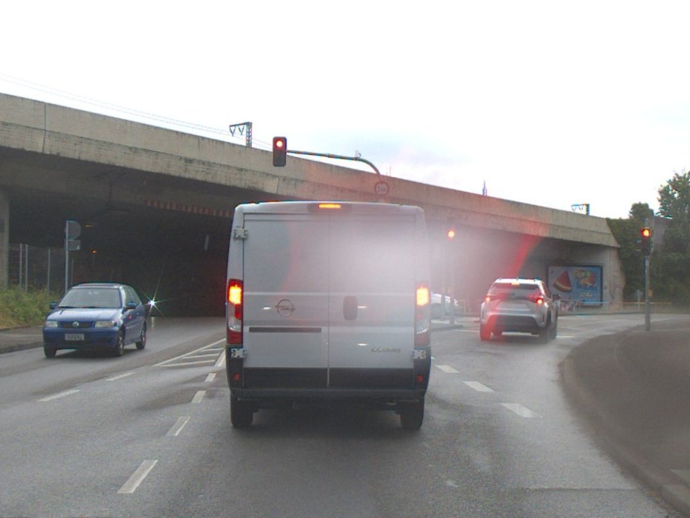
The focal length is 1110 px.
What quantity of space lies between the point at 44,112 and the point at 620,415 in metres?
31.8

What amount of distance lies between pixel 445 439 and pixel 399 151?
102 ft

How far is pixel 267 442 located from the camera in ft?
33.6

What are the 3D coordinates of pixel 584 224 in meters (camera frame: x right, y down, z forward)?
(15.67, -2.14, 73.27)

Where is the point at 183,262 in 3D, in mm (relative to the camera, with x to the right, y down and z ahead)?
(-11427, 202, 78289)

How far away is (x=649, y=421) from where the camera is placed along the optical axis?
11166 millimetres

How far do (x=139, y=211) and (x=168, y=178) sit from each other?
14.5 feet

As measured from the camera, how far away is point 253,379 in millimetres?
10652

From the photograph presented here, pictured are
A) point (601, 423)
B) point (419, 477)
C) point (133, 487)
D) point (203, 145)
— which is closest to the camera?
point (133, 487)

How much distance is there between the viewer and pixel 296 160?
5073 centimetres

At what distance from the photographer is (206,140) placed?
46.2m

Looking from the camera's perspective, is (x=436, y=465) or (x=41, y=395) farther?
(x=41, y=395)

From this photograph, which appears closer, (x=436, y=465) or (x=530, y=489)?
(x=530, y=489)

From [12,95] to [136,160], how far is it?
5.95 m

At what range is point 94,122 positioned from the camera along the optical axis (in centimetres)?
4154

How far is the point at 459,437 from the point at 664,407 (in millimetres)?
2959

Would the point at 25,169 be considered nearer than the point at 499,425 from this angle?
No

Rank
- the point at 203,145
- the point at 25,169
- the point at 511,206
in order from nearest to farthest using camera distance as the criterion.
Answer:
1. the point at 25,169
2. the point at 203,145
3. the point at 511,206

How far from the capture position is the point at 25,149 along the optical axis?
130 feet

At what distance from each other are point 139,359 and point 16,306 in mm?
12570

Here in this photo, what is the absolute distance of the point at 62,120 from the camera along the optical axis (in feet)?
133

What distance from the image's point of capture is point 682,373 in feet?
54.4

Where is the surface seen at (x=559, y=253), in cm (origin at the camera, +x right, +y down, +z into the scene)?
(1458, -31, 7606)
